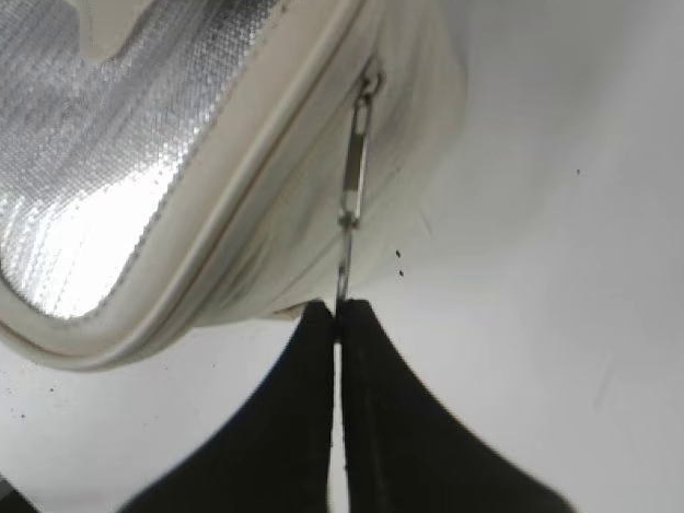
Looking through the camera, the spot at (403, 224) is about 9 inches away.
Of the spot at (178, 456) and the spot at (633, 395), the lower depth value goes to the spot at (633, 395).
Straight-line distance, the spot at (625, 246) to the spot at (127, 481): 10 inches.
In camera coordinates, the spot at (127, 481) has a depth of 11 inches.
Relative to the camera, the spot at (590, 410) sits at a depth of 8 inches.
The camera is separated from the spot at (625, 246) by 8 inches.
The spot at (486, 107) lies at roughly 9 inches from the camera.
